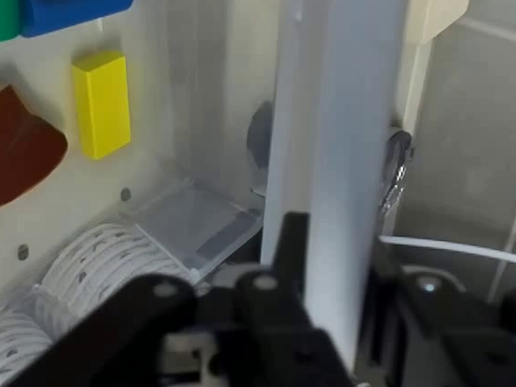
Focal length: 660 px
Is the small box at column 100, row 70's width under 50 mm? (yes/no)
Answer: Yes
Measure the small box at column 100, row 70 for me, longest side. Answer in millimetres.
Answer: About 61 mm
